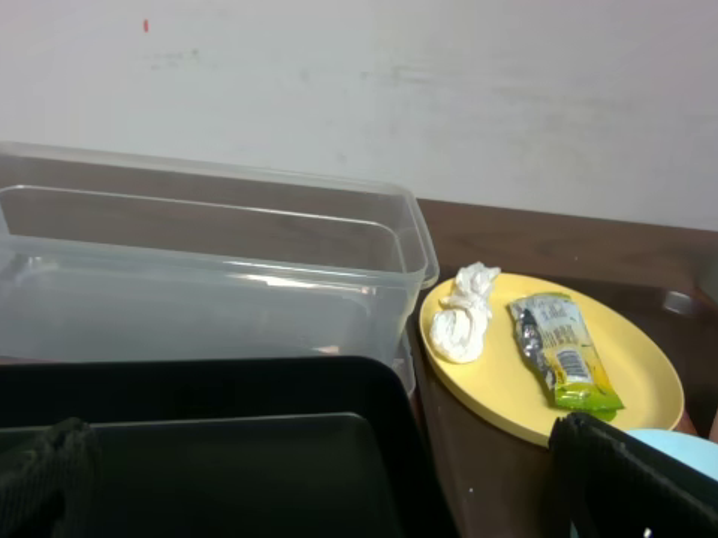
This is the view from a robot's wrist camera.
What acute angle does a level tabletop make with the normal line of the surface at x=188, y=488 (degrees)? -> 90
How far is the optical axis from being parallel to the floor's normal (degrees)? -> 58
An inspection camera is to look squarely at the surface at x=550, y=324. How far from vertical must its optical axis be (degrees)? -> 22
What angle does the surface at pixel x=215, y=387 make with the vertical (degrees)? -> 14
